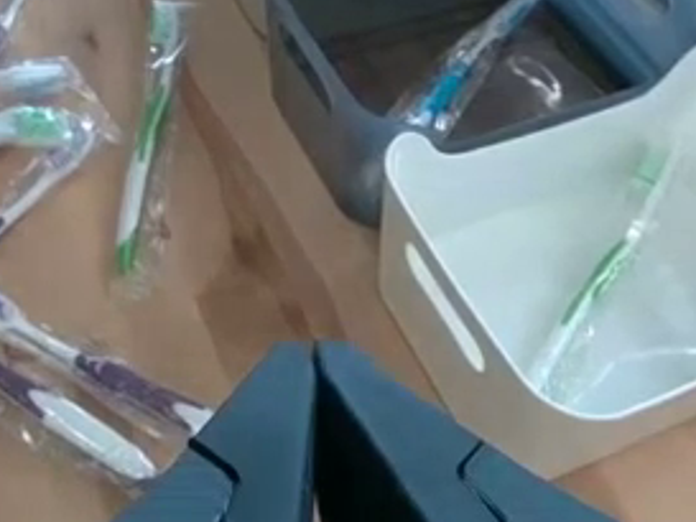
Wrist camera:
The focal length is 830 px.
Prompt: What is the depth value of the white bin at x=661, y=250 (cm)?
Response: The white bin at x=661, y=250 sits about 42.0 cm away.

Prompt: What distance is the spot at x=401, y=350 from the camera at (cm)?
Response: Close to 37.4 cm.

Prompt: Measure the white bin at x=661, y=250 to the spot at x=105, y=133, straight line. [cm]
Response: approx 28.6 cm

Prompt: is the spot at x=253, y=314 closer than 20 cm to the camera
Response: no

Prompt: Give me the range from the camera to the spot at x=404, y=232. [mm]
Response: Roughly 331 mm.

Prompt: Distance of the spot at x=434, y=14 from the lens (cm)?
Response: 49.6 cm.

